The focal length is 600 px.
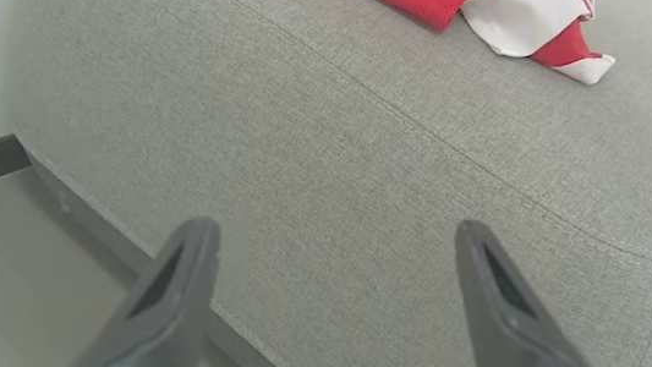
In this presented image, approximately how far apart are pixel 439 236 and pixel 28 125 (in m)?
0.378

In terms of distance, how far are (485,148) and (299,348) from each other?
198mm

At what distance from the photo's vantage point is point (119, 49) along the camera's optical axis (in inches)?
17.17

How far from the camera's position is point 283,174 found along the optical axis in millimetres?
393

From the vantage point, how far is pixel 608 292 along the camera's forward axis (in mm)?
339

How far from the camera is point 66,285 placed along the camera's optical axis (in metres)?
0.576

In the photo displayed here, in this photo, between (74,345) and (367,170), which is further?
(74,345)

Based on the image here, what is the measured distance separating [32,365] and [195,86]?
0.292 metres

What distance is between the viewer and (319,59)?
1.266 ft

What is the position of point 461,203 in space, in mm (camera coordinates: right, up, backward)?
(82, -12, -353)

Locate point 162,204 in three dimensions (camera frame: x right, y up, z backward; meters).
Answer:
(-0.125, -0.017, -0.459)

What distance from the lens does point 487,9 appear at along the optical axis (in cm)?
42.0

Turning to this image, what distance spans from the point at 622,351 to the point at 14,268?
530mm

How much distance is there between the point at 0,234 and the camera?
598 mm

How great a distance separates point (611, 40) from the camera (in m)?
0.515

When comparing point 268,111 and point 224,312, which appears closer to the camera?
point 268,111

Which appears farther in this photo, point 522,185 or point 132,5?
point 132,5

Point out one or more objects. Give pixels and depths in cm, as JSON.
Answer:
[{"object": "seat", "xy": [339, 116], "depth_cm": 37.6}]
